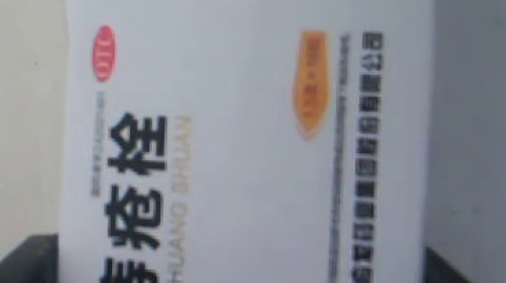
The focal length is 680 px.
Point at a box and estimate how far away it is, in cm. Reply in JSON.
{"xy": [242, 253], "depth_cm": 10.6}
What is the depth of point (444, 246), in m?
0.225
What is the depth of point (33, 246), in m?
0.109
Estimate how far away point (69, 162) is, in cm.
11.4
